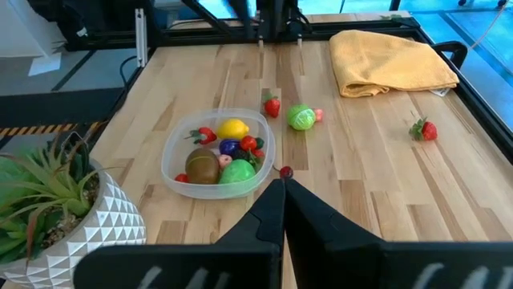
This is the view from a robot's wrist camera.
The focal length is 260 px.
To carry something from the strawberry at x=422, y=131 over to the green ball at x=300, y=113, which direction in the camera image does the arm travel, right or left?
left

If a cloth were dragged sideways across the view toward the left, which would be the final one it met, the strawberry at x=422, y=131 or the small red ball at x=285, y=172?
the small red ball

